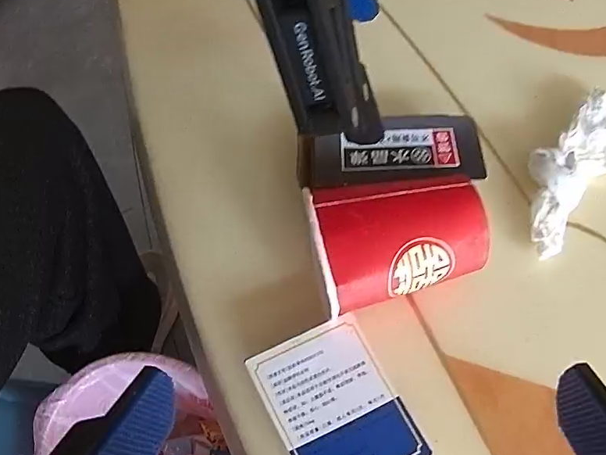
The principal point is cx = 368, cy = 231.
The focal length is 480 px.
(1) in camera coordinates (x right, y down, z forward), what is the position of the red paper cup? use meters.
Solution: [0.010, 0.003, 0.218]
